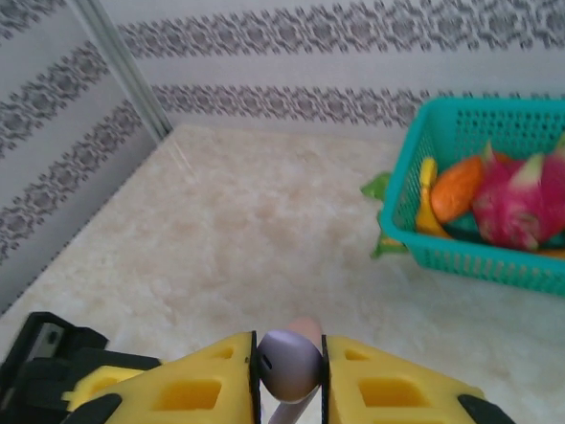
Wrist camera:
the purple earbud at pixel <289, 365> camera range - 82 millimeters.
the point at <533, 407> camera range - 356 millimeters.
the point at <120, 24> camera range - 735 millimeters.
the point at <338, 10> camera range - 528 millimeters.
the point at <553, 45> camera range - 443 millimeters.
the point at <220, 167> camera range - 744 millimeters.
